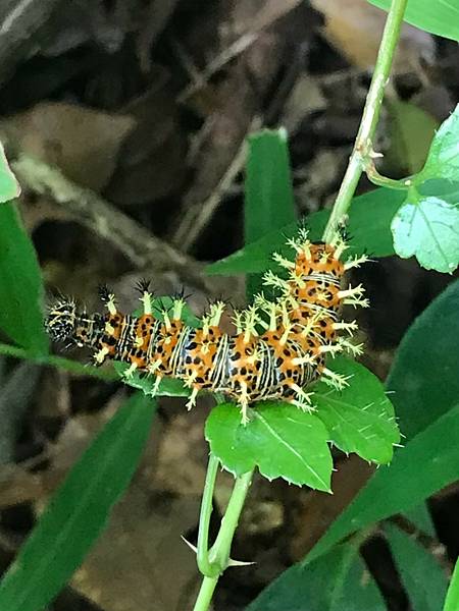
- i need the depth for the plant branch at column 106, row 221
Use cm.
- 22.3 centimetres
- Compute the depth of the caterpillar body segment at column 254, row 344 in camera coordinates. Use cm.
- 15.6 centimetres
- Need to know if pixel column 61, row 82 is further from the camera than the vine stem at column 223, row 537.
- yes
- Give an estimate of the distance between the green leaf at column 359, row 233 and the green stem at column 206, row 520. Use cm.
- 5.4 centimetres
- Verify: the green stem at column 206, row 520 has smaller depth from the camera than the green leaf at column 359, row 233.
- yes
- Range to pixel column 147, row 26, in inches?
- 9.5 inches
